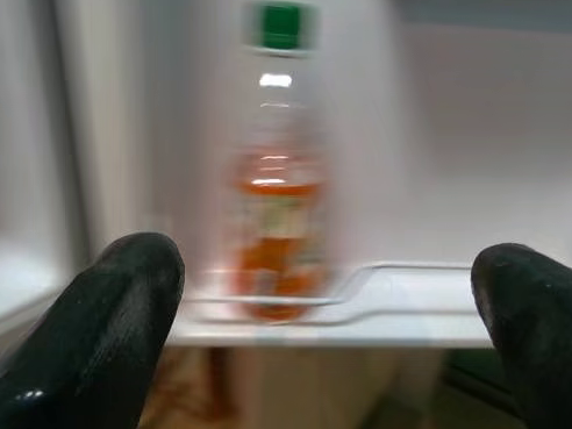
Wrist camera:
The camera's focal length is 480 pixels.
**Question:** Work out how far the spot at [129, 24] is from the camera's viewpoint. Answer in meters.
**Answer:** 0.256 m

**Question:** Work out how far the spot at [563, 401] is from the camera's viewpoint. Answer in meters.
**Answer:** 0.069 m

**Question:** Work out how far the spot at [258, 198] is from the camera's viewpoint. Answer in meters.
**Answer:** 0.282 m

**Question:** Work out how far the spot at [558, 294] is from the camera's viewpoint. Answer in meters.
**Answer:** 0.075 m

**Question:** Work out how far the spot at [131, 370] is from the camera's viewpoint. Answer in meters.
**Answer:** 0.074 m

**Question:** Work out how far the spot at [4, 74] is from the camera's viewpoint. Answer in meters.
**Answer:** 0.383 m

